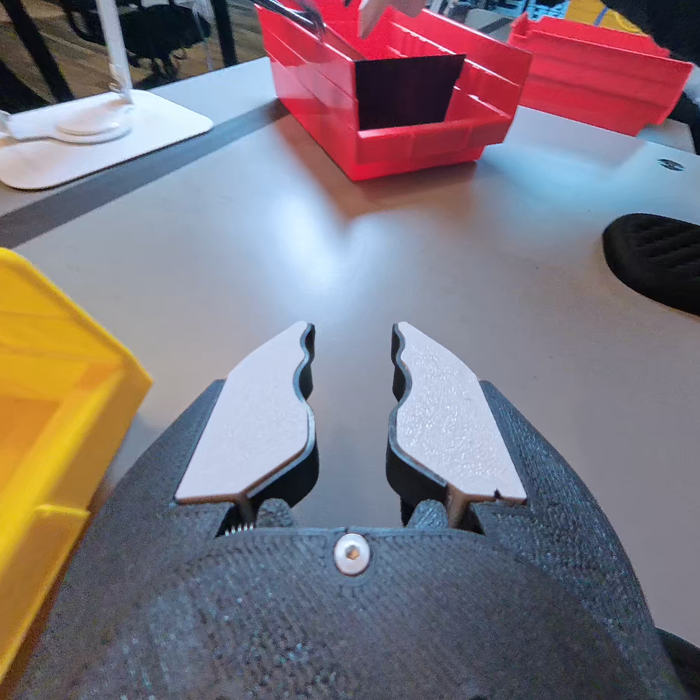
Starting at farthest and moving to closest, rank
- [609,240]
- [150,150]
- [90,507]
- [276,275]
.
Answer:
[150,150], [609,240], [276,275], [90,507]

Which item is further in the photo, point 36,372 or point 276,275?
point 276,275

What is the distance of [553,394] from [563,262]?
0.15m

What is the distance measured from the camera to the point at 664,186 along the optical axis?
0.39 m

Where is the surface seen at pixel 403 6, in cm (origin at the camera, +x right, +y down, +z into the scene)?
(5.3, -34.5, 29.9)

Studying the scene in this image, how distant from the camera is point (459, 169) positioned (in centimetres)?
37.6

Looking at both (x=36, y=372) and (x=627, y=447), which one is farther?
(x=627, y=447)

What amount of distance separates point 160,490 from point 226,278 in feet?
0.68

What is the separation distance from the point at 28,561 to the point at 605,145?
0.72 m

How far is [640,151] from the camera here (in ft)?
1.49

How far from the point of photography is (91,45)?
2552 millimetres

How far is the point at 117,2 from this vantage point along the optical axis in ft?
4.90

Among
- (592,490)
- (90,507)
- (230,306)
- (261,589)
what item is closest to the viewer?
(261,589)

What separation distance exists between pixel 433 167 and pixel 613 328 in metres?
0.27

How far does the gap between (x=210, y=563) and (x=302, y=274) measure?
0.23 metres

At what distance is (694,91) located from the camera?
0.63 m

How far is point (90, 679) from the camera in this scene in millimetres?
39

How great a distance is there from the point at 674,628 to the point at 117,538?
22.9 centimetres

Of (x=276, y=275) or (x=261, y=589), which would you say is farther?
(x=276, y=275)

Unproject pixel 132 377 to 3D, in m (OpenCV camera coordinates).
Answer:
(-0.103, 0.013, 0.145)

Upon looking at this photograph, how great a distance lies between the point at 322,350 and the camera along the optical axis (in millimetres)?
210

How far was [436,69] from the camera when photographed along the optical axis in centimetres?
34.7

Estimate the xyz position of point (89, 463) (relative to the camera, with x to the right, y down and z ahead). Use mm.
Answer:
(-109, 47, 128)
